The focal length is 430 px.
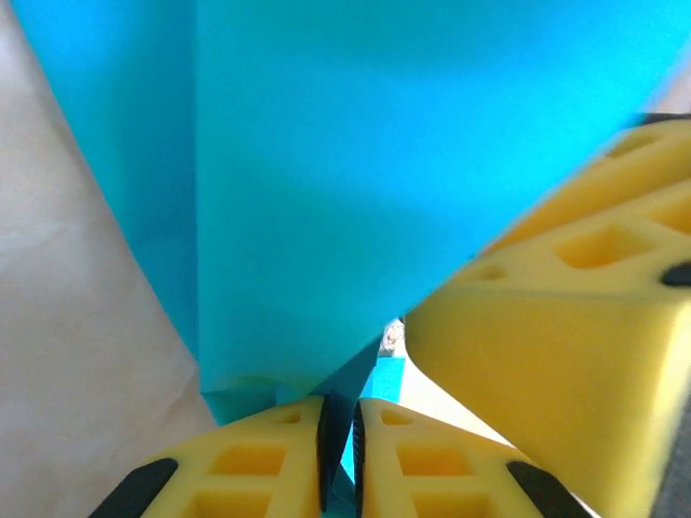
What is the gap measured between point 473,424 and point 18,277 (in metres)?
0.128

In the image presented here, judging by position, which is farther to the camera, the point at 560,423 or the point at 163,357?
the point at 163,357

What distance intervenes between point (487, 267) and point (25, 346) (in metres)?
0.076

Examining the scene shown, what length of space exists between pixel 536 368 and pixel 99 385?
7.3 centimetres

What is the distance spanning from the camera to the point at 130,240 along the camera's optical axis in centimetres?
7.6

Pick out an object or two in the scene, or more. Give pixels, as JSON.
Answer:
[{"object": "teal paper sheet", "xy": [325, 194]}]

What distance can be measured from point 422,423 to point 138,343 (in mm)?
55

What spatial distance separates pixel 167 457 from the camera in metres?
0.065

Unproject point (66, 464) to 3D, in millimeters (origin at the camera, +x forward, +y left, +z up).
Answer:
(76, 49, -36)

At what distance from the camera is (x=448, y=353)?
0.212 feet

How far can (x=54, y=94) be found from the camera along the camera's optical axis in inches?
2.64

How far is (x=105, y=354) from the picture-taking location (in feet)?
0.253

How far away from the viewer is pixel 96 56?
0.219 ft

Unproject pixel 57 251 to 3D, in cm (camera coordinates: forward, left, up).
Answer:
(7.1, 4.7, 0.2)

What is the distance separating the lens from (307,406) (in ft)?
0.273

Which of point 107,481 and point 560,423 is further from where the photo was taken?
point 107,481

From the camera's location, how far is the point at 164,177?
0.242 feet
